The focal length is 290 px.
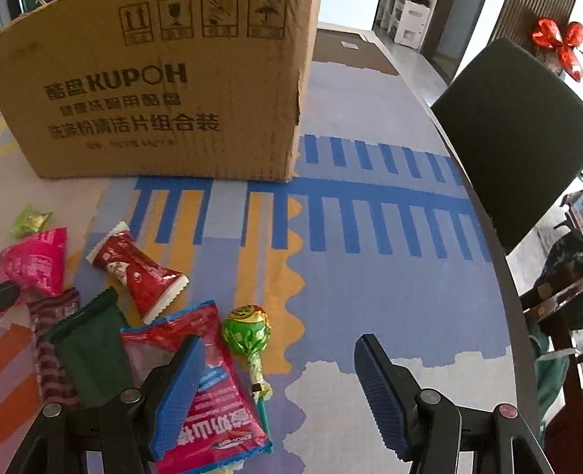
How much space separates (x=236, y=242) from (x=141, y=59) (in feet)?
0.398

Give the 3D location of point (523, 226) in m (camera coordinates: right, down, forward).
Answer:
(0.450, -0.031, 0.428)

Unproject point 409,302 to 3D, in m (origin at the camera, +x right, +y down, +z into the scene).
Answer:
(0.073, 0.039, 0.164)

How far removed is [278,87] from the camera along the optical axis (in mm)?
133

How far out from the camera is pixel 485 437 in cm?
5.4

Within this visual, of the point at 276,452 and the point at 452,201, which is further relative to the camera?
the point at 452,201

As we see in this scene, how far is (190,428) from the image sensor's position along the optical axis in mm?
99

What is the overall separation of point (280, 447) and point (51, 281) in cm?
16.1

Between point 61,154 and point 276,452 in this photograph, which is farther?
point 61,154

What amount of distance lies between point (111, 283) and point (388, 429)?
0.535ft

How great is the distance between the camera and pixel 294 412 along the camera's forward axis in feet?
0.411

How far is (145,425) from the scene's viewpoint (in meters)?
0.059

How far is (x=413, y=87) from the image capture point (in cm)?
33.2

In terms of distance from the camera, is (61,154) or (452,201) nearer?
(61,154)

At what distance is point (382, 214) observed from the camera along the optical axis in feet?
0.653

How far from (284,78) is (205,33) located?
0.149 ft

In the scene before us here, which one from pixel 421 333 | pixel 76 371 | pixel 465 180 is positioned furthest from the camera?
pixel 465 180

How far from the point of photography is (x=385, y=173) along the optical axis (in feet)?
0.733

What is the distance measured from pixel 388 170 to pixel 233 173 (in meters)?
0.124

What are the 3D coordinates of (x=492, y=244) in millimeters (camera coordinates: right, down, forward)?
(166, 2, 198)

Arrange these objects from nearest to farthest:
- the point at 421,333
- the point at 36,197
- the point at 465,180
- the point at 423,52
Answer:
the point at 421,333, the point at 36,197, the point at 465,180, the point at 423,52

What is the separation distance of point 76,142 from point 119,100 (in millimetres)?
58

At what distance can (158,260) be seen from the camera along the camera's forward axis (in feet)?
0.532
